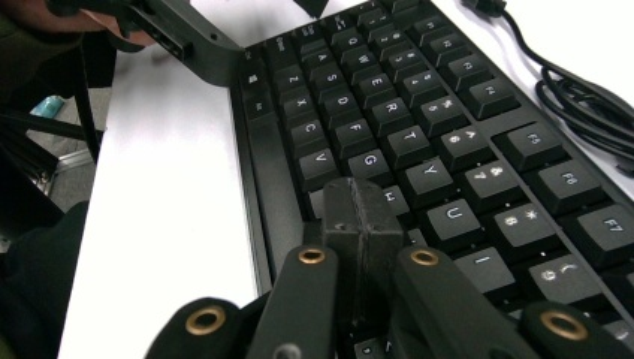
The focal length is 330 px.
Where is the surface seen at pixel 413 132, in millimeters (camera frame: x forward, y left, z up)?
(136, -40, 20)

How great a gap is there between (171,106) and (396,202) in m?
0.165

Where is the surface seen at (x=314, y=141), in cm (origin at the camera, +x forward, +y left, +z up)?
(14.7, 0.1, 1.7)

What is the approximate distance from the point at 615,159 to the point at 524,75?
60 mm

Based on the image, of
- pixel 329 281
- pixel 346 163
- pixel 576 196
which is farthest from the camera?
pixel 346 163

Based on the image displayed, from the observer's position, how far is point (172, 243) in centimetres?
15.3

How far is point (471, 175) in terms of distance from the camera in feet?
0.389

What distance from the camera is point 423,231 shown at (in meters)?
0.117

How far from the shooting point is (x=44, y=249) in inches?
9.96

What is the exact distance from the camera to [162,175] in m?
0.179

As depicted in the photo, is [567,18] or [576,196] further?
[567,18]

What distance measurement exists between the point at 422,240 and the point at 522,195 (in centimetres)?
3.9

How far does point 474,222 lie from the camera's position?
10.9 cm

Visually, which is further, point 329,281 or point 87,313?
point 87,313

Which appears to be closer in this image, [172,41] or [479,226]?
[479,226]

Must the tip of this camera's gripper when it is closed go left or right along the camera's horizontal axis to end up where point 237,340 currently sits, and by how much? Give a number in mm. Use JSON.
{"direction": "left", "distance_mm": 22}

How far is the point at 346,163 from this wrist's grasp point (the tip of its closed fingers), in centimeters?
2.8

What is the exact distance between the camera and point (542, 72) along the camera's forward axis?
152 mm

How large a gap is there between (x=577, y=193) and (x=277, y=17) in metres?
0.219

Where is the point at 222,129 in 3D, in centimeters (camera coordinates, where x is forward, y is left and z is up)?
(19.0, 5.5, 2.9)

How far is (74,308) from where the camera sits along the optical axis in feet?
0.475

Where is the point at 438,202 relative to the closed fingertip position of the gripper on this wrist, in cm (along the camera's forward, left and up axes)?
(0.7, -3.6, -0.2)

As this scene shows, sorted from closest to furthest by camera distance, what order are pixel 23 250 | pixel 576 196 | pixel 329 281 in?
1. pixel 329 281
2. pixel 576 196
3. pixel 23 250

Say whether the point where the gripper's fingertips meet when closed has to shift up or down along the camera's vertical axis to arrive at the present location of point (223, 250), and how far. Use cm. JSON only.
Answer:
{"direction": "down", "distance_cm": 2.5}

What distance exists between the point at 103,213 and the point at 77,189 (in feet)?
4.270

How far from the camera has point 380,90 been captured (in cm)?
15.4

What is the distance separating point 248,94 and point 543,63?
5.79 inches
